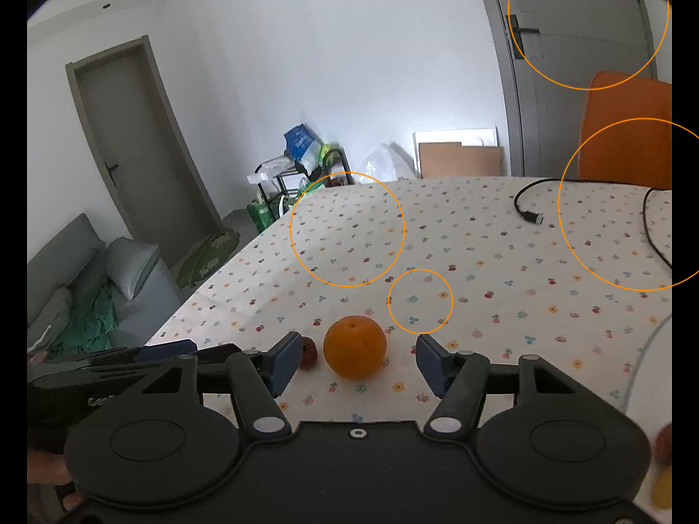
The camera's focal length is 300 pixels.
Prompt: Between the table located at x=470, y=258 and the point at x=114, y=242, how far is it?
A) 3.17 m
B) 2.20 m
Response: B)

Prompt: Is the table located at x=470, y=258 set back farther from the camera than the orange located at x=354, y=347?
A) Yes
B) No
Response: A)

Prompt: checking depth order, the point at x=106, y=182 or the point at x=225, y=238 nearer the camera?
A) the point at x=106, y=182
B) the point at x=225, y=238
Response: A)

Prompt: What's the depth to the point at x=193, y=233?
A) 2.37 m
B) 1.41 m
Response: A)

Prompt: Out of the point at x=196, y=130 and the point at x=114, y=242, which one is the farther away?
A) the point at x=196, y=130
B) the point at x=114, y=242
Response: A)

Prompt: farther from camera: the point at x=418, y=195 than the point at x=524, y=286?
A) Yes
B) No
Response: A)

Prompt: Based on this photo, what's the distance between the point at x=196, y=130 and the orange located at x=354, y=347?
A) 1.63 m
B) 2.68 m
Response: B)

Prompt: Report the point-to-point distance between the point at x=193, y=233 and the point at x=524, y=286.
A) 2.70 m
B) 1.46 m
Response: A)

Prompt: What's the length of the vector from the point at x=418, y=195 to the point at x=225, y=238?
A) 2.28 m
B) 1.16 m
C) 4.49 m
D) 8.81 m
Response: A)

